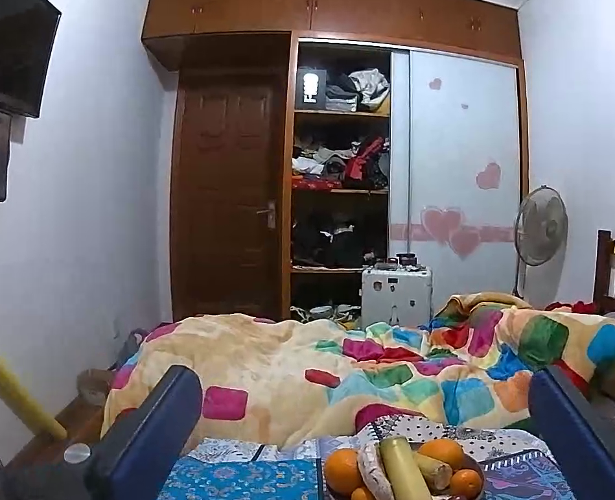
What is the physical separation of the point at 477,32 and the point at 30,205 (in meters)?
2.711

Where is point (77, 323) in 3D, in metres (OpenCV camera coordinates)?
(-1.124, 0.343, 1.673)

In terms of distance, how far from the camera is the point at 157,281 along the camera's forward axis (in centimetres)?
290.5

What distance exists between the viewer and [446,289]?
2.313m

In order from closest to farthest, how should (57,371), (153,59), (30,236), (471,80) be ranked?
(30,236), (57,371), (471,80), (153,59)

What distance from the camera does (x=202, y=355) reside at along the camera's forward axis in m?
0.893

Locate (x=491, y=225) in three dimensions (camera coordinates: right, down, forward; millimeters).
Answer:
(1141, -158, 2298)

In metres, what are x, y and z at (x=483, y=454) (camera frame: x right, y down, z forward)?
(0.241, 0.294, 0.474)

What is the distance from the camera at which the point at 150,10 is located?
2.162 m

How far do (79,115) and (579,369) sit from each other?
213.2 centimetres

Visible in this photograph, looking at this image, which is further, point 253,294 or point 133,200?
point 253,294

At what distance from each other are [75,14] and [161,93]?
1.378 metres

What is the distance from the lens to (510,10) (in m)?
2.186

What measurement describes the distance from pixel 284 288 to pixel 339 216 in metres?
0.658

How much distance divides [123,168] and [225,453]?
2074mm

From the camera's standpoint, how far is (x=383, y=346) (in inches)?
47.92

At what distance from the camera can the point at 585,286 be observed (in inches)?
66.52

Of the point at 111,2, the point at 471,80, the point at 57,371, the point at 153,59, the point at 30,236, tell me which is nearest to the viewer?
the point at 30,236

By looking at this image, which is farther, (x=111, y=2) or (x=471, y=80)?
(x=471, y=80)

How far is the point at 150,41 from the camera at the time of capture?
87.94 inches

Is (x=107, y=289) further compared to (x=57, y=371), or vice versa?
(x=107, y=289)

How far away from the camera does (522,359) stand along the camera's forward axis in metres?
0.888

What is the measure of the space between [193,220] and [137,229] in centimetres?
49.5
